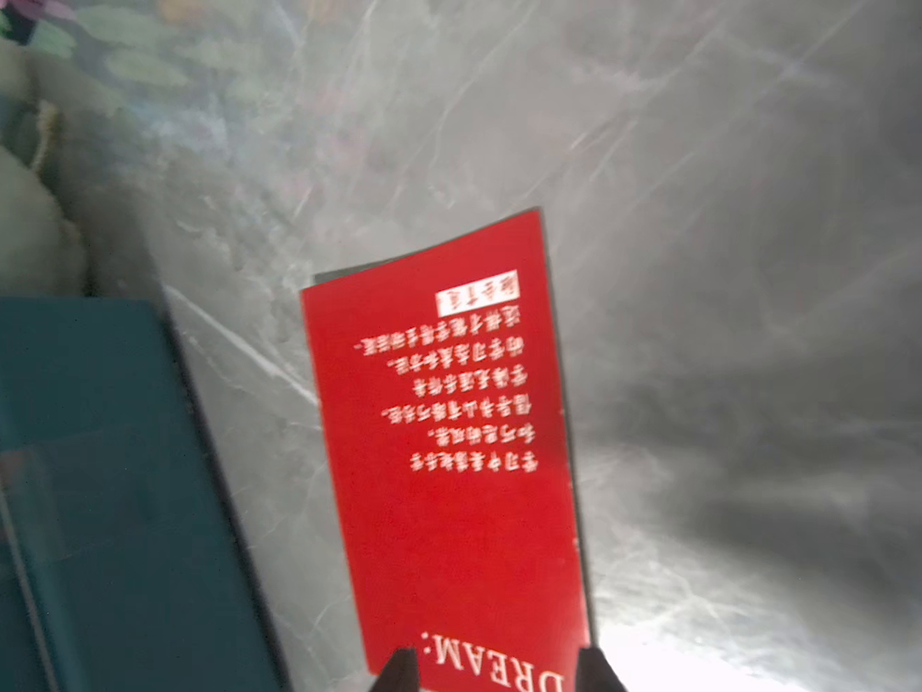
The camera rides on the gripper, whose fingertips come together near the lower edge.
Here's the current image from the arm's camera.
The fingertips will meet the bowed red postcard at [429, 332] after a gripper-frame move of 0.6 inches to the left, 1.7 inches up and 3.1 inches forward.
